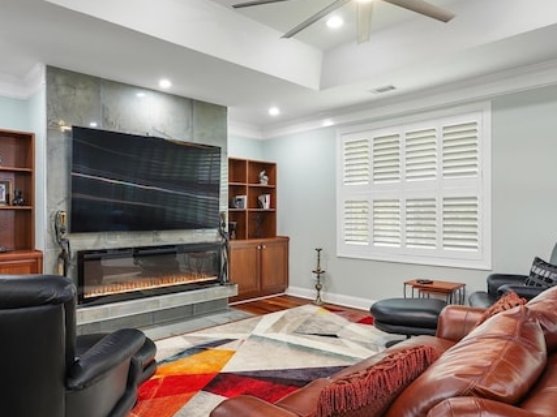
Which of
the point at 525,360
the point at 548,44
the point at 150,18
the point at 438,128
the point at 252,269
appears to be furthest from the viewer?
the point at 252,269

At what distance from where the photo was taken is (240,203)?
6206 mm

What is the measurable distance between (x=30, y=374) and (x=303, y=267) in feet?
16.6

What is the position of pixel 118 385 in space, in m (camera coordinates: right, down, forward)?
(-0.73, 0.80, 1.76)

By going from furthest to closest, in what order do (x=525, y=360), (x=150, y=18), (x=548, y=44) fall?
1. (x=548, y=44)
2. (x=150, y=18)
3. (x=525, y=360)

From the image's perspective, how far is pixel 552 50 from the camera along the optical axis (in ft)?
12.6

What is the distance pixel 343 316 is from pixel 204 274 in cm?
180

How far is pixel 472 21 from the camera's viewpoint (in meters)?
3.67

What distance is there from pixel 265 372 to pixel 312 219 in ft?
10.7

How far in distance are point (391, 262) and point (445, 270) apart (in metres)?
0.66

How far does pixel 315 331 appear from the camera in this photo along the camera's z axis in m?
4.27

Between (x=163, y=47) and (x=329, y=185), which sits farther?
(x=329, y=185)

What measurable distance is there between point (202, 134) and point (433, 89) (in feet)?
9.06

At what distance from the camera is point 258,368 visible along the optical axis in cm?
322

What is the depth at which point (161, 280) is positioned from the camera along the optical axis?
15.2 ft

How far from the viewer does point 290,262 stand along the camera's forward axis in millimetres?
6424

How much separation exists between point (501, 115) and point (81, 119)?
14.2ft

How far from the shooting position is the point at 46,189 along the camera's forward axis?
3.73 meters

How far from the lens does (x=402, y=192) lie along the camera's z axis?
5.18 metres

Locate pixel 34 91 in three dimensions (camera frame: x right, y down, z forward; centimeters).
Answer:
(-249, -119, 398)

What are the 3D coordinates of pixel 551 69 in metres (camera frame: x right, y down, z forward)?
(2.59, -1.33, 4.15)

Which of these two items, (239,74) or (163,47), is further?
(239,74)

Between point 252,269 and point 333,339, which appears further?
point 252,269
